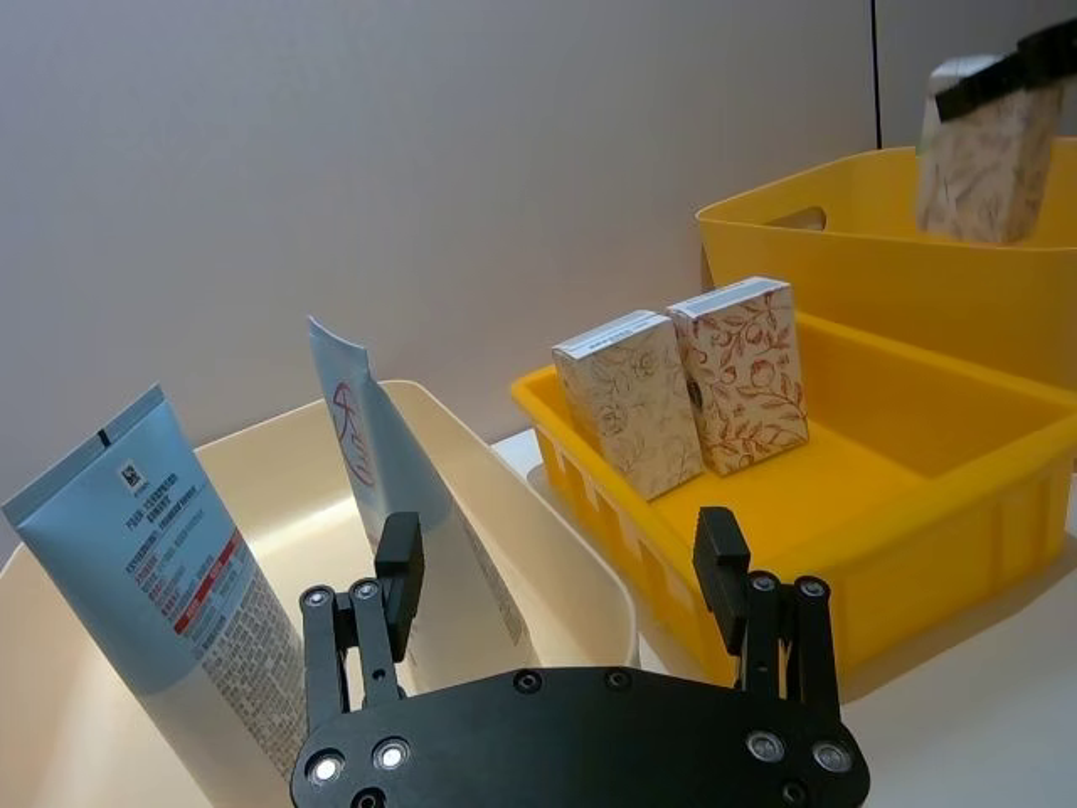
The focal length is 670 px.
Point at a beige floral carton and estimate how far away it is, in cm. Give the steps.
Location: (618, 371)
Edge pixels: (606, 323), (662, 492)
Size in the image = √((662 - 606)² + (492 - 323)²) = 178 px
Real size ≈ 10.3 cm
Depth = focal length · real size / size in the image = 670 · 10.3 / 178 = 38.8 cm
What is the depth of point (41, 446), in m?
0.407
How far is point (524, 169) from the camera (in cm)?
46.2
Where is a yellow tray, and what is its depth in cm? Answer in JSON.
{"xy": [921, 500], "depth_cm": 22.8}
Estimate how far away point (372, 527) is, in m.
0.241
